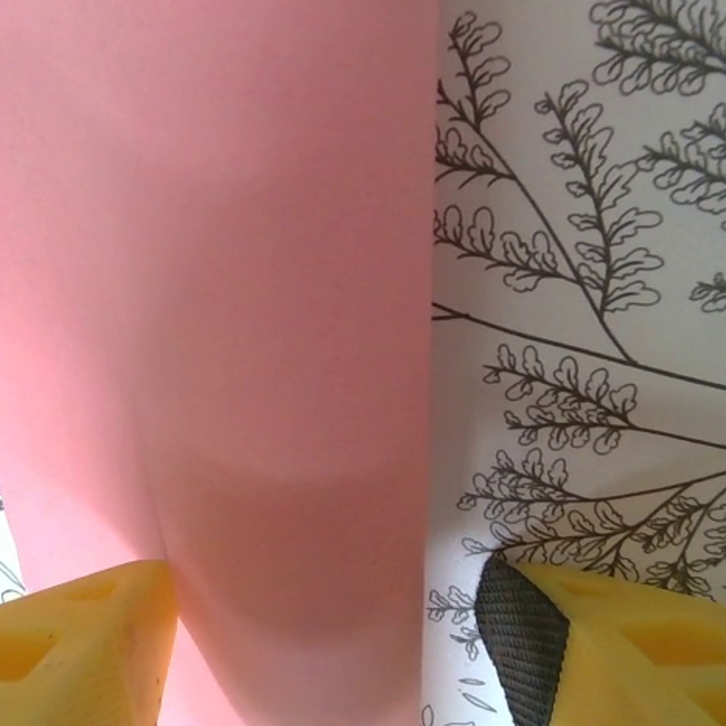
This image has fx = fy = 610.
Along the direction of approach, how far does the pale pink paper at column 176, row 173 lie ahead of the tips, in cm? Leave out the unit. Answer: 0.9
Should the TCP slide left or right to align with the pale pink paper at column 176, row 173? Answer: left
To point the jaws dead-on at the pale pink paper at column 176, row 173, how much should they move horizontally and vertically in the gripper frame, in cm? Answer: left by 2.1, up by 6.0
